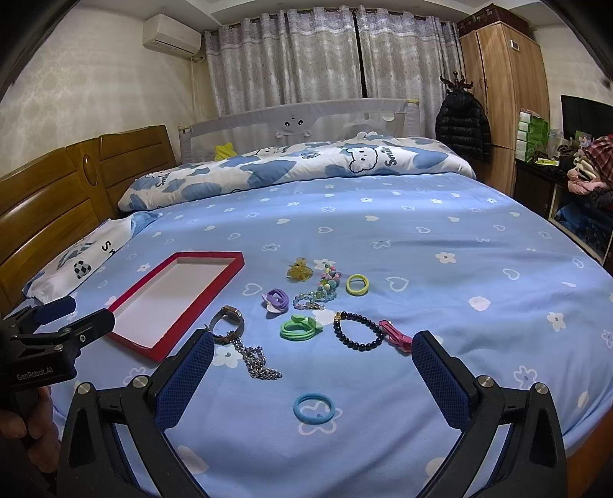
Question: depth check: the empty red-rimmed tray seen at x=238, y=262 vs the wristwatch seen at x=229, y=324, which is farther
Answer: Probably the empty red-rimmed tray.

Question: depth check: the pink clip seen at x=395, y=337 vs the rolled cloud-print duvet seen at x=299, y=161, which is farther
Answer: Probably the rolled cloud-print duvet.

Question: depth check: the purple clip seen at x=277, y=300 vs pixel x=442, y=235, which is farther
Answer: Probably pixel x=442, y=235.

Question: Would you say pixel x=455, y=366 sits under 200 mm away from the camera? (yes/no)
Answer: Yes.

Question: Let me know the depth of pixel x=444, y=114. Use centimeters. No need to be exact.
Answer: The camera is 167 cm from pixel x=444, y=114.

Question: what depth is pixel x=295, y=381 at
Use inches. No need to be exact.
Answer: The depth is 9 in.

